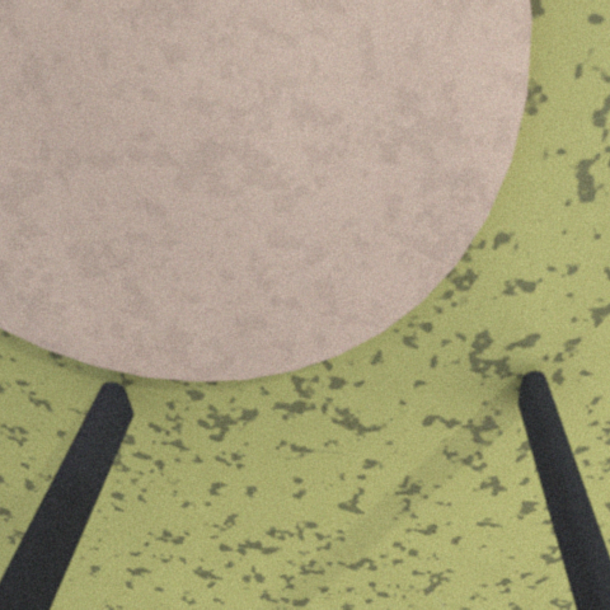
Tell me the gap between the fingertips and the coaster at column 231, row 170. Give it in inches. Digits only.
1.7
